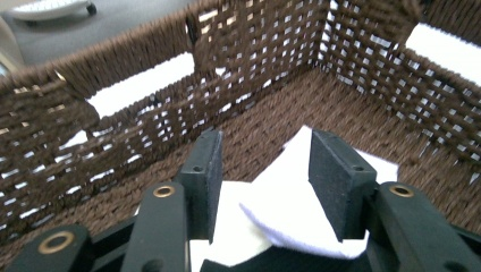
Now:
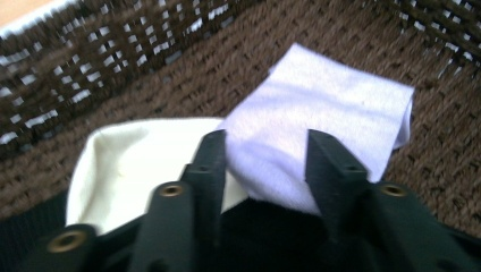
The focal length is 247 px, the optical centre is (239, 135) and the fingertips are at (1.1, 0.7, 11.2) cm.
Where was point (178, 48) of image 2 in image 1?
[211, 124]
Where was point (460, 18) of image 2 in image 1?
[429, 113]
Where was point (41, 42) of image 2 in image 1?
[122, 121]
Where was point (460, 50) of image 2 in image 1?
[433, 136]
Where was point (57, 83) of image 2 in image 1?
[123, 149]
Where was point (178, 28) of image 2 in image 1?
[213, 110]
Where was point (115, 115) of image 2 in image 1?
[159, 174]
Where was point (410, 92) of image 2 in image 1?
[395, 168]
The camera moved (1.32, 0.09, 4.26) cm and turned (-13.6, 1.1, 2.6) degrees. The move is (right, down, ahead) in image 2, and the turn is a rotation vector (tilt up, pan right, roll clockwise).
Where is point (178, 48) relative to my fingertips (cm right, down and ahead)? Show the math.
In image 1: (211, 124)
Lens distortion: small
With the camera's turn undone = (211, 124) rotated by (13.6, -1.1, -2.6) degrees = (203, 65)
Disparity in x = 203 − 178 = 25 px
Pixels from centre = 203 − 239 = -36 px
Depth = (focal length × move right − pixels from centre × move ahead) / disparity = (247 × 1.32 − (-36) × 4.26) / 25 = (326.04 − (-153.36)) / 25 = 479.4 / 25 = 19.2 cm
Right of the camera = (x − centre x) × depth / focal length = (178 − 239) × 19.2 / 247 = -4.7 cm
Down from the camera = (y − centre y) × depth / focal length = (48 − 135) × 19.2 / 247 = -6.8 cm
From the fingertips = (right, down, depth) − fingertips = (-4.7, -6.8, 19.2) − (1.1, 0.7, 11.2) = (-5.8, -7.5, 8.0) cm
Between the fingers? no
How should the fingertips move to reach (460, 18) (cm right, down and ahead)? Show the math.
In image 1: (429, 113)
Lens distortion: small
With the camera's turn undone = (429, 113) rotated by (13.6, -1.1, -2.6) degrees = (429, 43)
Disparity in x = 429 − 460 = -31 px
Pixels from centre = 429 − 239 = 190 px
Depth = (focal length × move right − pixels from centre × move ahead) / disparity = (247 × 1.32 − 190 × 4.26) / (-31) = (326.04 − 809.4) / (-31) = -483.36 / (-31) = 15.6 cm
Right of the camera ≈ 14.1 cm
Down from the camera ≈ -7.5 cm
From the fingertips = (right, down, depth) − fingertips = (14.1, -7.5, 15.6) − (1.1, 0.7, 11.2) = (13.0, -8.2, 4.4) cm
Between the fingers? no
